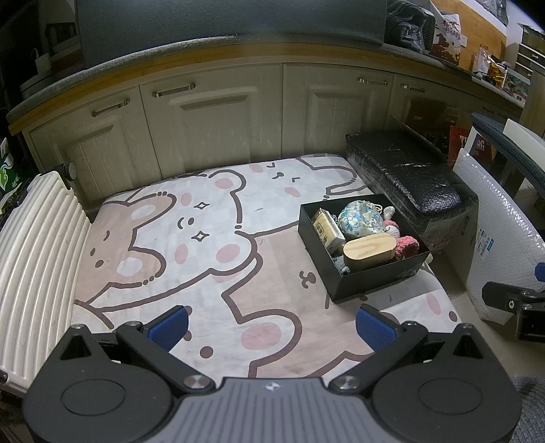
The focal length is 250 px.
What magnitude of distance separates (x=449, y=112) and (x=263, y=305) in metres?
0.96

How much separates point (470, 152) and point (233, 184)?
70.5 cm

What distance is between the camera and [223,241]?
508mm

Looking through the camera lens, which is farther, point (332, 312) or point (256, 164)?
point (256, 164)

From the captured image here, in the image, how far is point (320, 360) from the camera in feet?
1.15

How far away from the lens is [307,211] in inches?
19.26

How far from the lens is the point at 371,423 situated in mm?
44

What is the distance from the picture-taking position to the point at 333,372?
1.100ft

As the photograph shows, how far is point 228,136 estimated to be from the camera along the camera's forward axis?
24.99 inches

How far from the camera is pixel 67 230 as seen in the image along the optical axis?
453 millimetres

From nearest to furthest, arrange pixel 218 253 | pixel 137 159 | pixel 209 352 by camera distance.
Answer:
pixel 209 352, pixel 218 253, pixel 137 159

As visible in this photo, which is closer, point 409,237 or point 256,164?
point 409,237

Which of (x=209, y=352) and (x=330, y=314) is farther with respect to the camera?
(x=330, y=314)

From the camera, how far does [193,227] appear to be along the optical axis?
536 mm

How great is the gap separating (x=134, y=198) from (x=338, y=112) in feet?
2.06

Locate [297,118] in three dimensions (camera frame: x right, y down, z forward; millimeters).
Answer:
(74, -362, 642)

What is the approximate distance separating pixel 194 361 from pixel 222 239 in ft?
0.82

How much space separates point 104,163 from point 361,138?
74.1 centimetres

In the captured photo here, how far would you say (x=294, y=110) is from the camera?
62.4 cm

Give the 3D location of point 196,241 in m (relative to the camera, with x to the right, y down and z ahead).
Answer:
(-0.154, -0.015, 0.508)

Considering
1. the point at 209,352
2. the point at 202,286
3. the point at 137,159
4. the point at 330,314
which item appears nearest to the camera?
the point at 209,352

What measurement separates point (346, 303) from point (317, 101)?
0.54 m

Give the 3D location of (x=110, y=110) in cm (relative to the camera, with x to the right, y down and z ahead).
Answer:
(-40.0, -34.1, 46.8)
